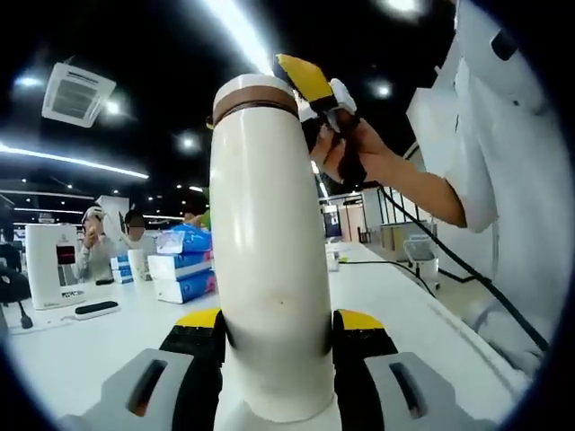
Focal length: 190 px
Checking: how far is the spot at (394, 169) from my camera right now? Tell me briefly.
Roughly 231 millimeters.
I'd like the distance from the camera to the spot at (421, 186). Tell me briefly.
Its depth is about 237 millimeters.
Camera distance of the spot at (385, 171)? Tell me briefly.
Approximately 232 millimeters.
